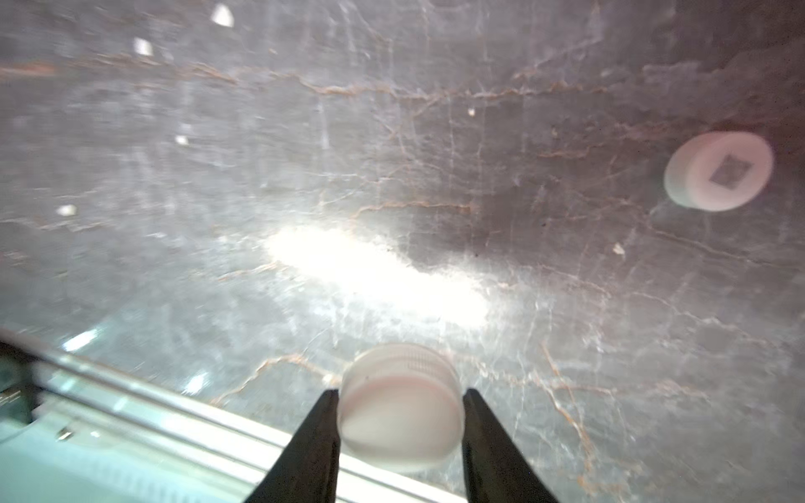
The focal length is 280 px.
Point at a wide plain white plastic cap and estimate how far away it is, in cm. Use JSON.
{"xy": [401, 405], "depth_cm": 8.1}
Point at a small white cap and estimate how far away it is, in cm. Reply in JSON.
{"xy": [719, 168], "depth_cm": 11.3}
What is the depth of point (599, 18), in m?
0.115
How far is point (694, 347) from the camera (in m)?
0.147
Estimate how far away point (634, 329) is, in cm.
14.9
